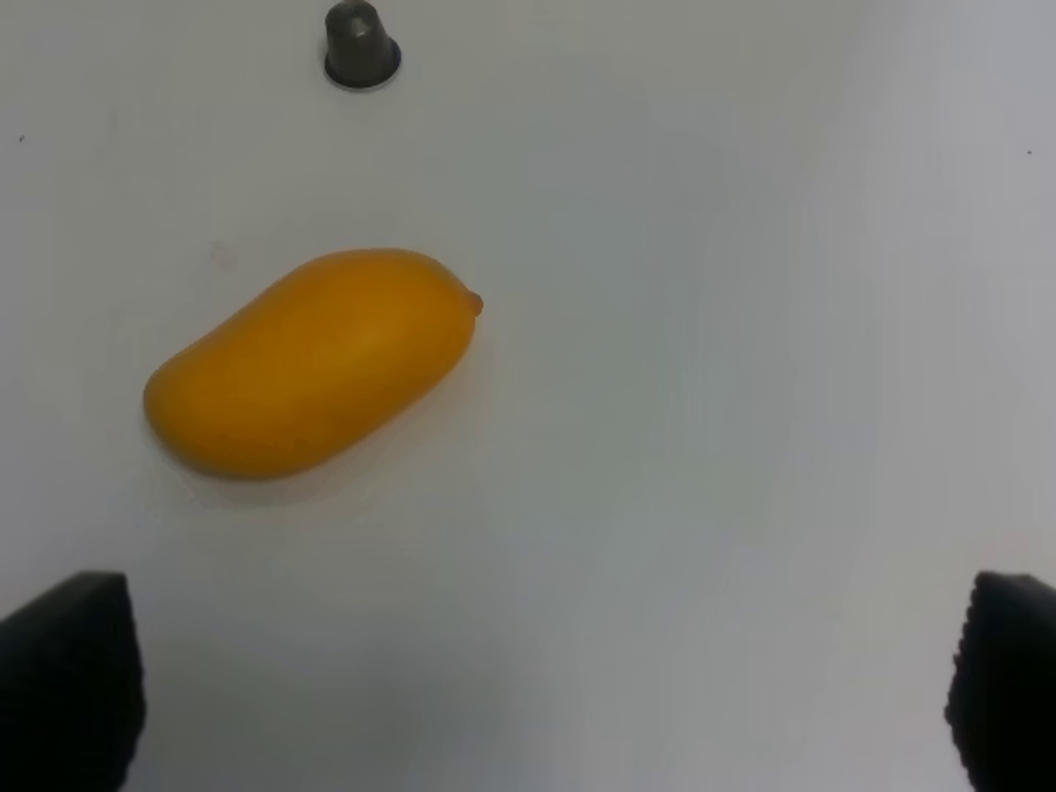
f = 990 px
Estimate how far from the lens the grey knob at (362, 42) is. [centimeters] 44.2cm
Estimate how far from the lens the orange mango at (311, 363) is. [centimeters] 33.9cm
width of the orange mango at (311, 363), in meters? 0.063m
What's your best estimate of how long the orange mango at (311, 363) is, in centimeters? 11.7cm
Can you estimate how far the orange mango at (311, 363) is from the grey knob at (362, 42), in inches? 7.0in
